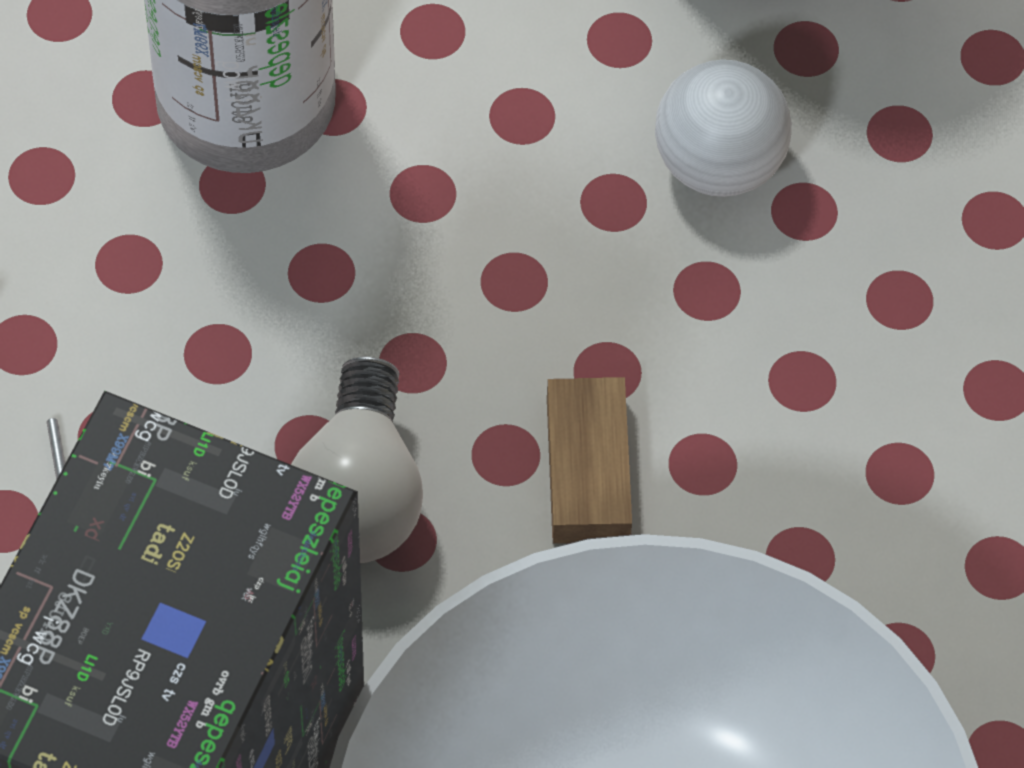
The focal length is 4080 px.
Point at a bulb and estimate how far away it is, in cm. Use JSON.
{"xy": [369, 456], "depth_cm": 111.9}
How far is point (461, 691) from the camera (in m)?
1.094
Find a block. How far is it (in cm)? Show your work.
Pixel: (588, 459)
Opposite edges: (549, 461), (628, 458)
Size in pixels = √((628 - 549)² + (461 - 458)²) = 79 px
Real size ≈ 2.2 cm
Distance = focal length × real size / size in pixels = 4080 × 2.2 / 79 = 113.6 cm
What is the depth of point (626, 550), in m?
1.088
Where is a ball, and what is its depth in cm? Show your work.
Pixel: (723, 128)
Opposite edges: (658, 149), (787, 106)
Size in pixels = √((787 - 658)² + (149 - 106)²) = 136 px
Real size ≈ 3.9 cm
Distance = focal length × real size / size in pixels = 4080 × 3.9 / 136 = 117.0 cm
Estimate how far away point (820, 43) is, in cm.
122.7
